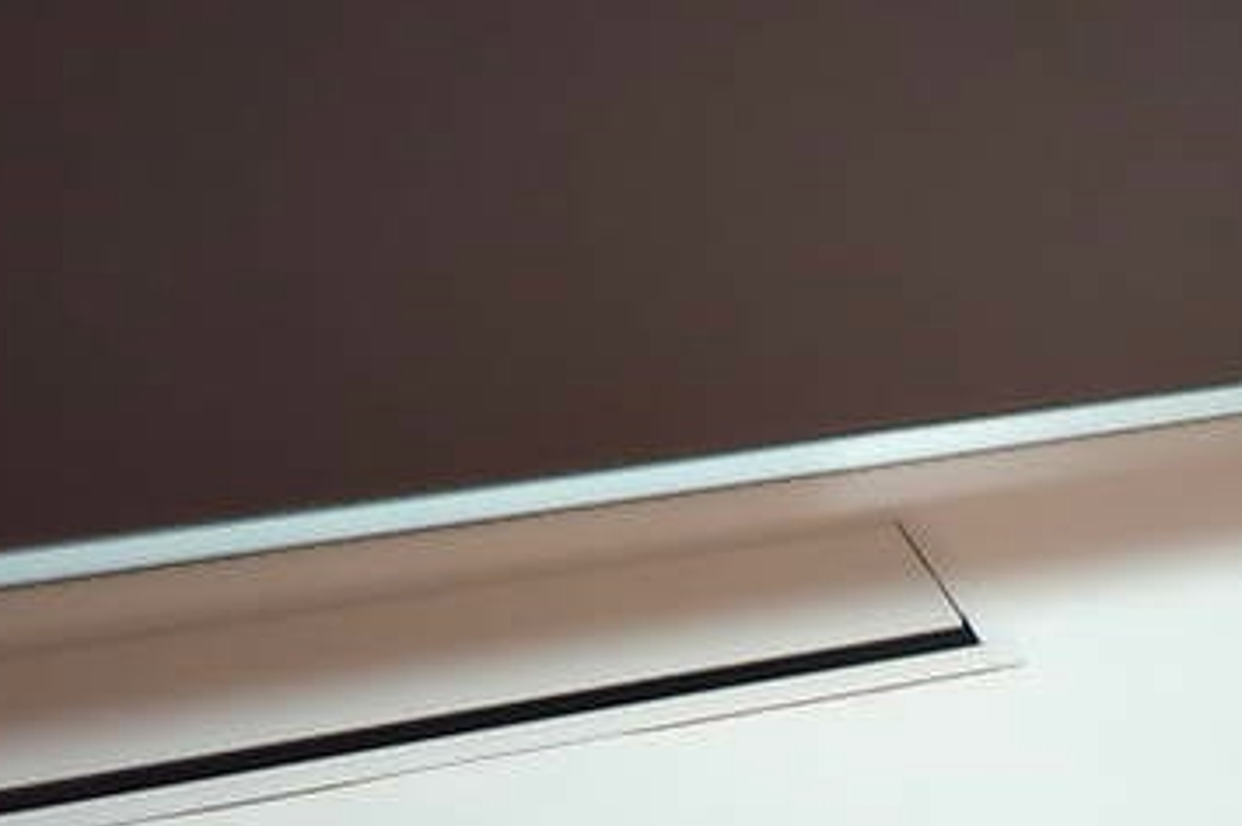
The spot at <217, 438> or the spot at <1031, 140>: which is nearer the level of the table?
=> spot at <217, 438>
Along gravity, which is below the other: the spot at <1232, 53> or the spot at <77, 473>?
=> spot at <77, 473>
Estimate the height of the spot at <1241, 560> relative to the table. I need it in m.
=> 0.000
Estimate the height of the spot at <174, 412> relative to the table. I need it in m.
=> 0.073
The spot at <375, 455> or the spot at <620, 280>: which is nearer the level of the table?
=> spot at <375, 455>
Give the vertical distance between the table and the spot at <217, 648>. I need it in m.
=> 0.000
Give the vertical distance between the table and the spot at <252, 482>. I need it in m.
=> 0.040
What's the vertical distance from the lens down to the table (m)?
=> 0.336
